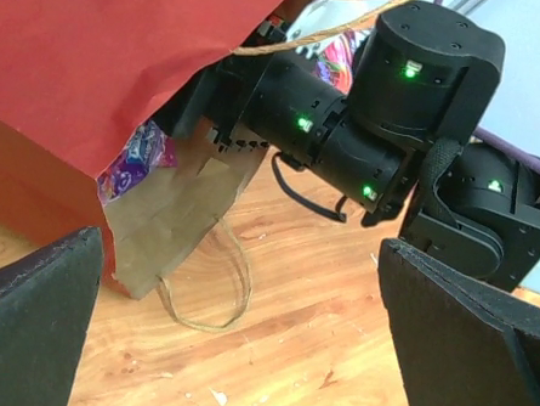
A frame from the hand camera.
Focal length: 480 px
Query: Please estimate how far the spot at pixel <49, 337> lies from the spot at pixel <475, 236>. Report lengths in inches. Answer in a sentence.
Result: Measured in 3D, the distance from the spot at pixel <49, 337> to the spot at pixel <475, 236> is 8.8 in.
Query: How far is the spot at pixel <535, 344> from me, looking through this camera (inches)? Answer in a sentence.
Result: Measured from the camera, the spot at pixel <535, 344> is 2.9 in away.
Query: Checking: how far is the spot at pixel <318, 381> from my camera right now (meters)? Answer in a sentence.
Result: The spot at pixel <318, 381> lies at roughly 0.450 m from the camera.
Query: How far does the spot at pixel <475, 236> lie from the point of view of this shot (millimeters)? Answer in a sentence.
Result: Looking through the camera, the spot at pixel <475, 236> is about 263 mm away.
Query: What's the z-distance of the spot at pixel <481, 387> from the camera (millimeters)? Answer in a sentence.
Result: The spot at pixel <481, 387> appears at a camera distance of 88 mm.
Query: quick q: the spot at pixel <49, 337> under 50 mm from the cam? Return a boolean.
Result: false
